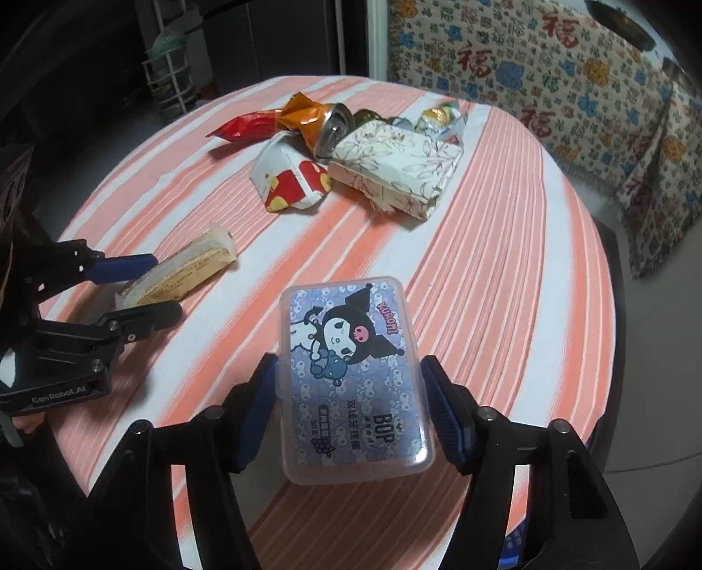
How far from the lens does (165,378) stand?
127 mm

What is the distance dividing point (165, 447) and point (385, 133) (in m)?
0.218

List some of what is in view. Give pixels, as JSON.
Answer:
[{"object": "clear plastic cartoon-print box", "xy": [355, 381]}]

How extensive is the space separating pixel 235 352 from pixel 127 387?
8.7 cm

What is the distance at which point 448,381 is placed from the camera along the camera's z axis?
3.53 inches

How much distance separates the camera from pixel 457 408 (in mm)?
75

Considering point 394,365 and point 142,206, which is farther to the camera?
point 142,206

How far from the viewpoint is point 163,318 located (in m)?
0.125

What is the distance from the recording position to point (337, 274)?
0.161 meters

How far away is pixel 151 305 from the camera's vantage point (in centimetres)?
11.9

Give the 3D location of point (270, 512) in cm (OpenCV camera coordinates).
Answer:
(-3.8, 10.8, 9.2)

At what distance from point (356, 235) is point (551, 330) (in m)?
0.141

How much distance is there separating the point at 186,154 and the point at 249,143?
0.094 meters

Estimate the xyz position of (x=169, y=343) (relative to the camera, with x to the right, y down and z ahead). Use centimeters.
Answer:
(-11.1, 3.3, 13.8)

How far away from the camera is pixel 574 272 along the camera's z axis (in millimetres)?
147

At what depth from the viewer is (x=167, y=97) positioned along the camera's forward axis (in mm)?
1253

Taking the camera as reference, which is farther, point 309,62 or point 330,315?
point 309,62

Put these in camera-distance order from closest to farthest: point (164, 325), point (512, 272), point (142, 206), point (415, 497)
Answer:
point (415, 497), point (164, 325), point (512, 272), point (142, 206)
